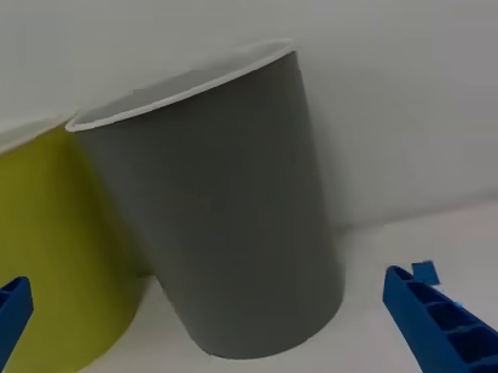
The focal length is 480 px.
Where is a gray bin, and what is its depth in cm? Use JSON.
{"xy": [225, 188], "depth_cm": 33.0}
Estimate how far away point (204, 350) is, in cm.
42.4
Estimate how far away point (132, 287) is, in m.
0.518
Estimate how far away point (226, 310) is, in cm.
37.3
